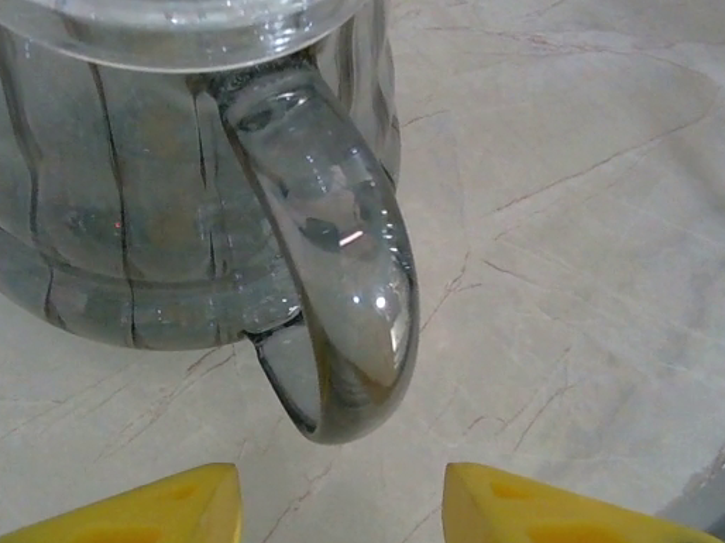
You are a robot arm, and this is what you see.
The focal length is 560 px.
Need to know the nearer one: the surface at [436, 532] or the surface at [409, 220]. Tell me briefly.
The surface at [436, 532], it seems.
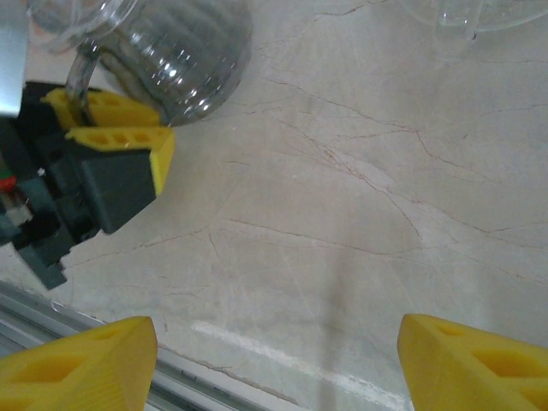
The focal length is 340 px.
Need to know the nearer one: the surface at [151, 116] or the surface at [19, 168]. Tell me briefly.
The surface at [19, 168], it seems.
